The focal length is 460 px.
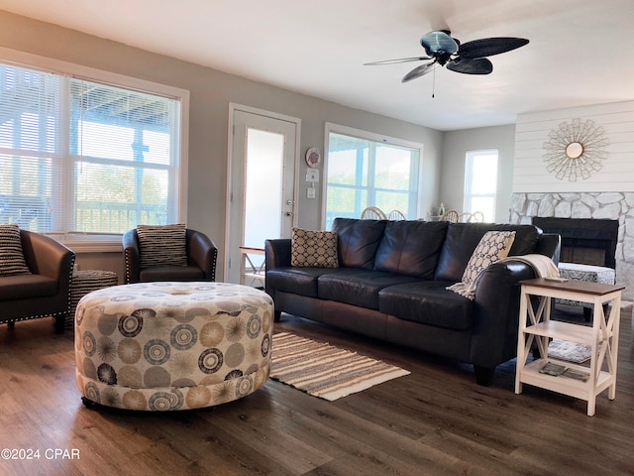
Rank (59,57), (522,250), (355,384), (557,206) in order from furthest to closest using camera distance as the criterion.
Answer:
(557,206) > (59,57) > (522,250) > (355,384)

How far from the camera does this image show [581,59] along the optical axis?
442cm

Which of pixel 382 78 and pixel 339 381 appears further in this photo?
pixel 382 78

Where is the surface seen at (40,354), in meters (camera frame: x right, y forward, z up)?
(-1.75, 2.92, -0.73)

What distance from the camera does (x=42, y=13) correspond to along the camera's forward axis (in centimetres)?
379

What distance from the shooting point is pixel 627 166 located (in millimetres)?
5910

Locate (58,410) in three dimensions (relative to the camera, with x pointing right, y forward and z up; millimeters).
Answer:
(-1176, 2109, -783)

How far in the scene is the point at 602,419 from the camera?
2.23 metres

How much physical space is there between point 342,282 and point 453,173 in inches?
223

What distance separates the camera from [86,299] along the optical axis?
2.13 m

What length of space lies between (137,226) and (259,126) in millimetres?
2038

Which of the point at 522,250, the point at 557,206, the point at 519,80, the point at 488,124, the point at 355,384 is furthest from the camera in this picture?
the point at 488,124

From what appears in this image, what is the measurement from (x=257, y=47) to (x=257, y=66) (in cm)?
62

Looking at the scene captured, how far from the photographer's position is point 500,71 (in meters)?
4.86

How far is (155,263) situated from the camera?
4.19m

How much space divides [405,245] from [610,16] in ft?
7.50

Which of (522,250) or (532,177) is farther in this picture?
(532,177)

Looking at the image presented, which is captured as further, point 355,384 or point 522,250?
point 522,250

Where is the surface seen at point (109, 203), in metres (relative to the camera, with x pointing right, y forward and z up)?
(-2.01, 4.48, 0.33)

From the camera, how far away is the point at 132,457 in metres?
1.71

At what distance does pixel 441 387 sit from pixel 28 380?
224 cm

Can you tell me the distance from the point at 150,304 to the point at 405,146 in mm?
6433

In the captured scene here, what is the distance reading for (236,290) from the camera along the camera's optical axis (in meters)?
2.47
